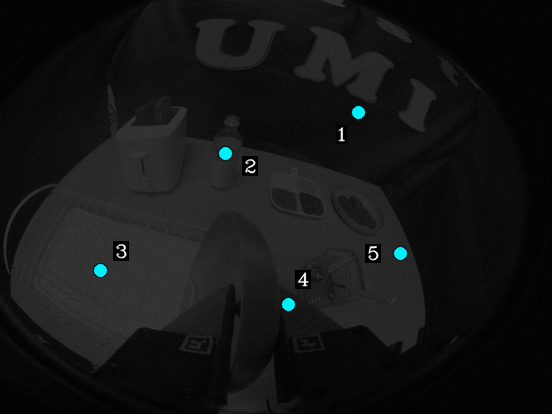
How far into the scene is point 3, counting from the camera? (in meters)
0.189 m
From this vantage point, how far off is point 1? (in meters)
0.618 m
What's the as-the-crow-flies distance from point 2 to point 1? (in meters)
0.598 m
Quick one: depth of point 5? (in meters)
0.527 m
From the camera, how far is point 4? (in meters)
0.105 m
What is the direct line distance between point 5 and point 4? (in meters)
0.606 m
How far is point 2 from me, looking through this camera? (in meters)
0.365 m
